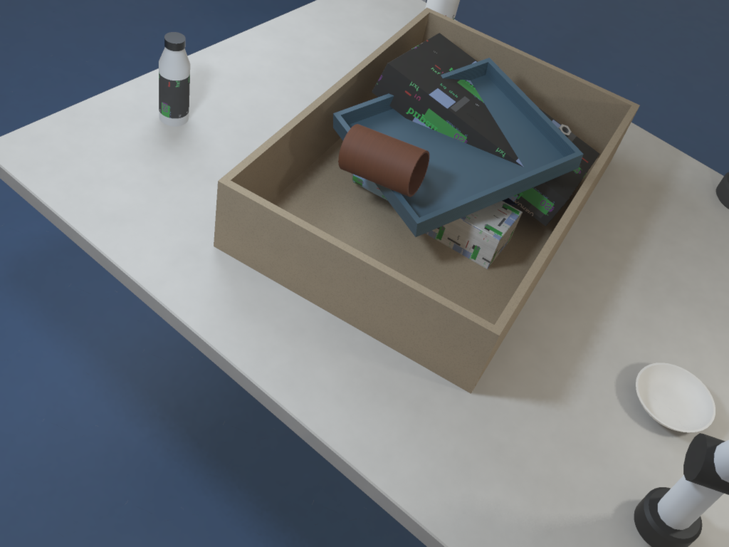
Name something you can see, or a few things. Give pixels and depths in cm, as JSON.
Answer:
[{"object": "bottle", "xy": [174, 81], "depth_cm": 121.7}]

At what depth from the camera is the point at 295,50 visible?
4.858 feet

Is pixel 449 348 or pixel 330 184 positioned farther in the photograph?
pixel 330 184

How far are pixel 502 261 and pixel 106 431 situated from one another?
2.915 feet

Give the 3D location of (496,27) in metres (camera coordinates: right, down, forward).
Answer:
(0.479, -0.892, 2.973)

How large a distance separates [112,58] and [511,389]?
184.7 cm

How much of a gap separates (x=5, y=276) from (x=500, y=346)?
1228 millimetres

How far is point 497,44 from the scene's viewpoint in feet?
4.559

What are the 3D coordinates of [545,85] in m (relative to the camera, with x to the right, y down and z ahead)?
(0.307, -0.319, 1.390)

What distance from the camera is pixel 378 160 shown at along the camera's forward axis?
1090 mm

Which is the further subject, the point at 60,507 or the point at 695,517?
the point at 60,507

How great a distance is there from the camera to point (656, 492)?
94.4 cm

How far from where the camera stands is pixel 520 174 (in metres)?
1.180

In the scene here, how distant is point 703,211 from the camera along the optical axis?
1377 mm

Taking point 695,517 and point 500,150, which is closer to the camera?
point 695,517

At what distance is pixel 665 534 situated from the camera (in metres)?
0.910

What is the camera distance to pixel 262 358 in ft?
3.322

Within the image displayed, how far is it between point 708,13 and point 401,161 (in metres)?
2.813
